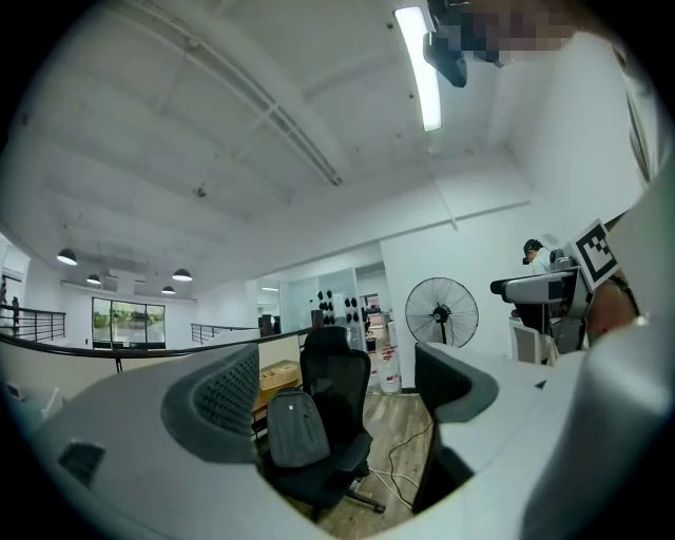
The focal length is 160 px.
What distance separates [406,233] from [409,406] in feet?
7.186

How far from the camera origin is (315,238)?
2696 millimetres

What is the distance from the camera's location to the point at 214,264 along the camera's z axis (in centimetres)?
438.9

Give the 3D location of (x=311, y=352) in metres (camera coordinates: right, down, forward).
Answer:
(-0.189, 0.559, 0.979)

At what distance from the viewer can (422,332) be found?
1575mm

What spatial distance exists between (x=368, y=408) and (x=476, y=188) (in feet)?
10.547

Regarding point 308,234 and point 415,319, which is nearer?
point 415,319

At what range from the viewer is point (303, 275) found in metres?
4.898

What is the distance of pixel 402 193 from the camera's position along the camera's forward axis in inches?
84.54

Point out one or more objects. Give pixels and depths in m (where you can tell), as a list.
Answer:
- backpack (296,427)
- chair (335,381): 0.833 m

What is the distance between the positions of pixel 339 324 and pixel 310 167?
3.864 meters

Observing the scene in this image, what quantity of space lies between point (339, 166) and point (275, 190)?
135.6cm

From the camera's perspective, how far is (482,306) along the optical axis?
5.027 feet

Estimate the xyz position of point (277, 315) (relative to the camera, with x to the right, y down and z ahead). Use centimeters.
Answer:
(-215.2, 163.3, 519.3)

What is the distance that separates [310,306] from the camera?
4.897m

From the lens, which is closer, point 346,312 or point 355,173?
point 355,173

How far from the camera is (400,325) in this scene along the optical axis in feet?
6.349

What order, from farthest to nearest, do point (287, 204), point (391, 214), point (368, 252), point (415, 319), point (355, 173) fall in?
point (368, 252) → point (287, 204) → point (355, 173) → point (391, 214) → point (415, 319)
